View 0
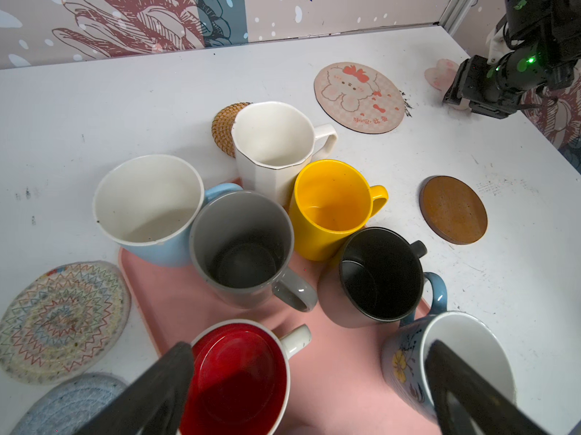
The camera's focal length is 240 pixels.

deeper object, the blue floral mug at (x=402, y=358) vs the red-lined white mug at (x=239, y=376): The red-lined white mug.
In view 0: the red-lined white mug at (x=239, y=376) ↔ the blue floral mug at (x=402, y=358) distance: 6 inches.
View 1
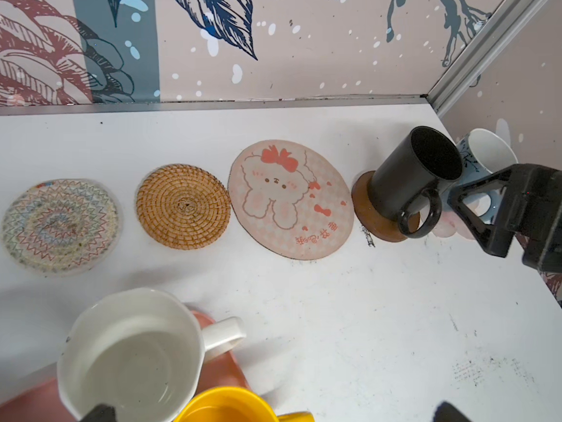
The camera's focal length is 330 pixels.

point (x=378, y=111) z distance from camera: 24 inches.
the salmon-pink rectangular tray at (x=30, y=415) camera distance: 10 inches.
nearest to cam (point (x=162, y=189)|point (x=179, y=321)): Point (x=179, y=321).
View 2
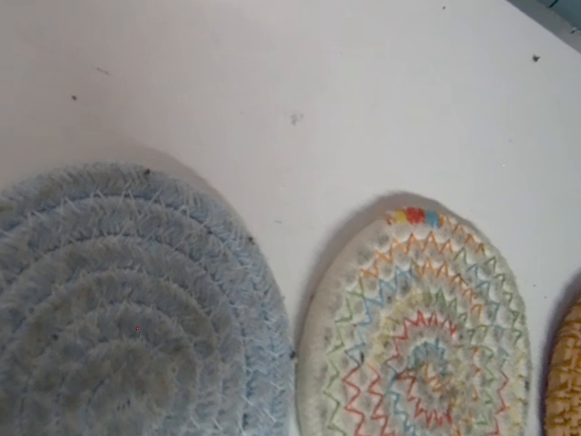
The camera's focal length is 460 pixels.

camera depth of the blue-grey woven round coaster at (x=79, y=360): 4 inches.
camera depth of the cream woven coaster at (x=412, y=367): 7 inches.
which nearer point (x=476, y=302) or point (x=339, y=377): Point (x=339, y=377).
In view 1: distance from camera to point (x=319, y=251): 16 inches.
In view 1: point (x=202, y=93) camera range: 20 inches.
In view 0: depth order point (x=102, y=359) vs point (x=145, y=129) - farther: Point (x=145, y=129).
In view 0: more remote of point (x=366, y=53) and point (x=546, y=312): Point (x=366, y=53).
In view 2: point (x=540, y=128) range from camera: 9 inches.
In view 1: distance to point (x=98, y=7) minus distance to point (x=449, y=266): -4 inches.
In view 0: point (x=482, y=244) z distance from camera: 14 inches.
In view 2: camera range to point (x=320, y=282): 6 inches.
